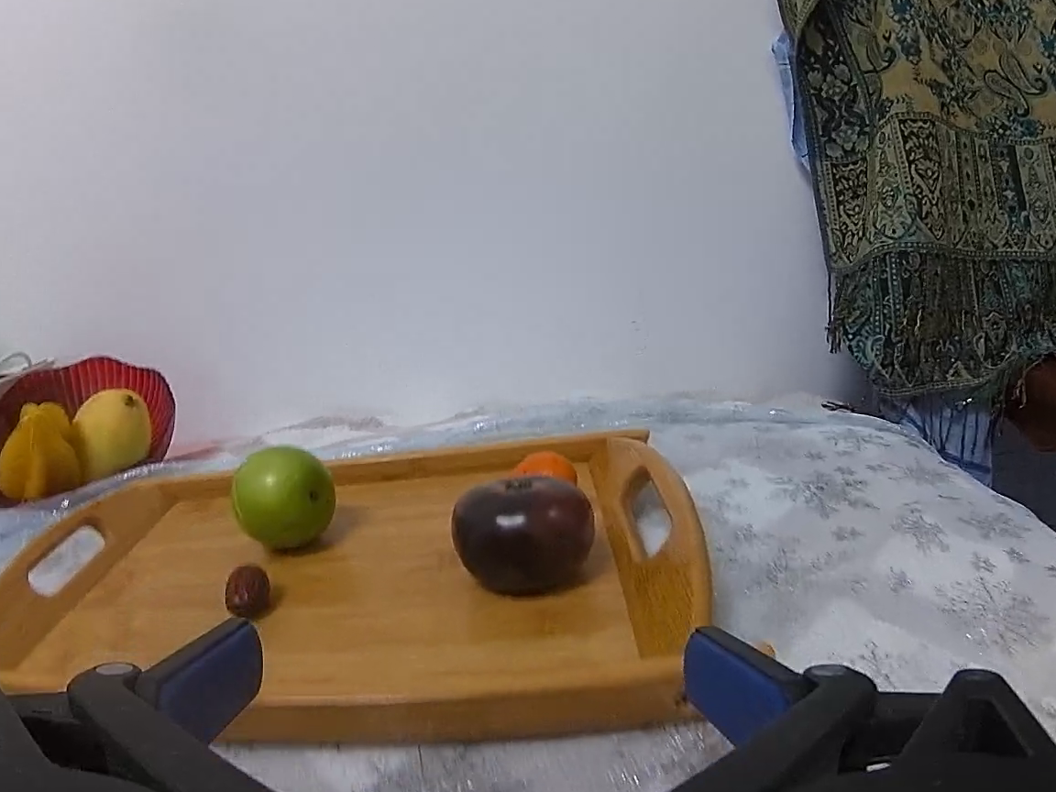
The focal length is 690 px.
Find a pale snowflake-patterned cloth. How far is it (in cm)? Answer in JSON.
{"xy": [857, 549], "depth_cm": 31.8}
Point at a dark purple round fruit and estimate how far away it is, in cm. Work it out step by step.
Position in the image: (521, 533)
Edge pixels: (452, 535), (593, 535)
Span in pixels = 593 - 452 = 141 px
Real span ~ 6.4 cm
Distance = focal length * real span / span in pixels = 690 * 6.4 / 141 = 31.3 cm
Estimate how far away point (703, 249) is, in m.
0.699
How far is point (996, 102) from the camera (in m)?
0.511
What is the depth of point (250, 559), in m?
0.377
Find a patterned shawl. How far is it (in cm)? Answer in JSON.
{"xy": [969, 44], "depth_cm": 49.9}
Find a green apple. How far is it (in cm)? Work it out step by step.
Position in the image: (281, 491)
Edge pixels: (232, 505), (334, 488)
Span in pixels = sqrt((334 - 232)**2 + (505 - 488)**2) = 103 px
Real span ~ 5.8 cm
Distance = focal length * real span / span in pixels = 690 * 5.8 / 103 = 38.9 cm
